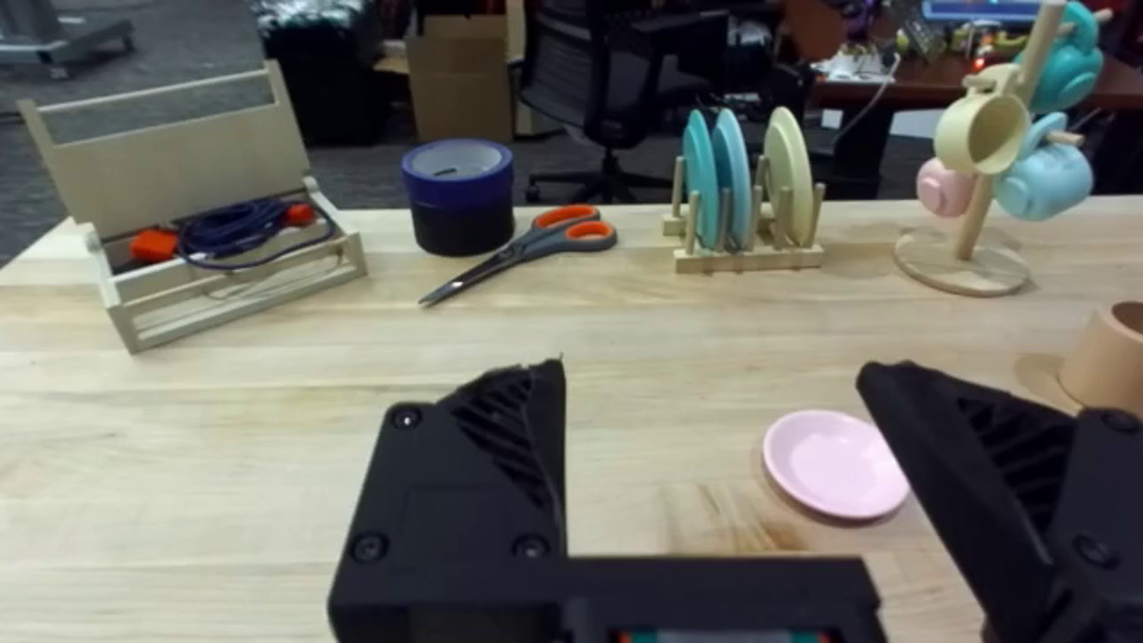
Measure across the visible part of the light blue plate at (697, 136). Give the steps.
Physical span ≈ 10.6 cm
Opposite edges: (699, 111), (703, 245)
Apparent span = sqrt((703 - 699)^2 + (245 - 111)^2) = 134 px
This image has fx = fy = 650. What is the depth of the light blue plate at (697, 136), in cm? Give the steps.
Distance = focal length * physical span / apparent span = 650 * 10.6 / 134 = 51.4 cm
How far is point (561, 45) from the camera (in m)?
2.03
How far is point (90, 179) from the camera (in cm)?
49.5
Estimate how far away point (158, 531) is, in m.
0.35
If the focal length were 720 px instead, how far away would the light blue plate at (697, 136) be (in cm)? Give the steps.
Distance = focal length * physical span / apparent span = 720 * 10.6 / 134 = 57.0 cm
